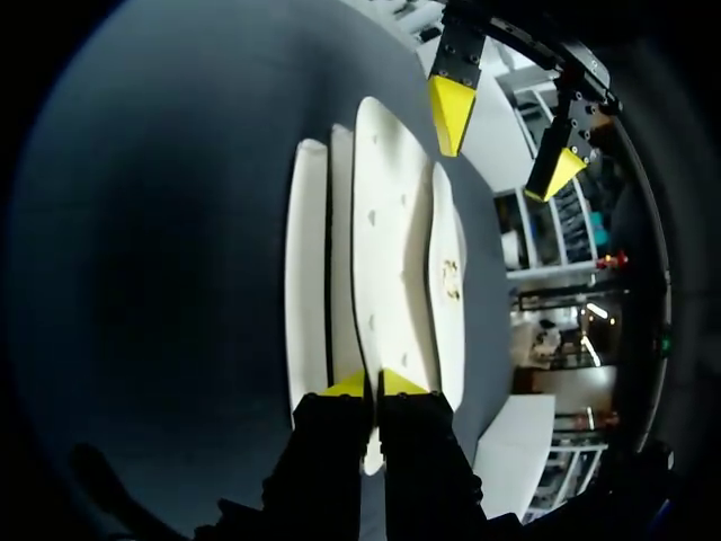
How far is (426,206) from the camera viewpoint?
0.156m

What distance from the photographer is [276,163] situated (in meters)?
0.133

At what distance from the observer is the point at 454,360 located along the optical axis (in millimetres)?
159

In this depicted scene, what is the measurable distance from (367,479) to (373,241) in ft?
0.637

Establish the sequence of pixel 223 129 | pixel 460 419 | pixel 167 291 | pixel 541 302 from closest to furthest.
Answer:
1. pixel 167 291
2. pixel 223 129
3. pixel 460 419
4. pixel 541 302

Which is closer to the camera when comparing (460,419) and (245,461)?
(245,461)

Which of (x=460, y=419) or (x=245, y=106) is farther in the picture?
(x=460, y=419)

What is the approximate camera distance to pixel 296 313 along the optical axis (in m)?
0.134

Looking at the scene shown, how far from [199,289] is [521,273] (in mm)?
2493

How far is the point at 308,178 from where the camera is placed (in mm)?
146

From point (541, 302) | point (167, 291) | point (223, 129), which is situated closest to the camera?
point (167, 291)

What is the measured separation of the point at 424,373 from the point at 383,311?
0.176ft

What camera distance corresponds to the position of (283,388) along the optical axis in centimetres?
12.1

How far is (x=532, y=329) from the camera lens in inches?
141.27

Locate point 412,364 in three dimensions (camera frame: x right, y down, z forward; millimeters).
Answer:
(23, 47, 128)

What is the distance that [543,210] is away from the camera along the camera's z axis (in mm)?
2206

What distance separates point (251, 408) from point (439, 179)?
0.200m

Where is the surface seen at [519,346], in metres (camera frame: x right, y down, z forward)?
(2.733, 1.222, 3.715)

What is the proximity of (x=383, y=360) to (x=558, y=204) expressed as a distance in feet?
8.854

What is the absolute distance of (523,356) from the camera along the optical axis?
3622mm

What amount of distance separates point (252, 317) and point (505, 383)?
61.7cm

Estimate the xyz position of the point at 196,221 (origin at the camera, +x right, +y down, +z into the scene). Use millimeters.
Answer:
(-90, -30, 96)

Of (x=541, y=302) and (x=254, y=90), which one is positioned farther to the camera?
(x=541, y=302)
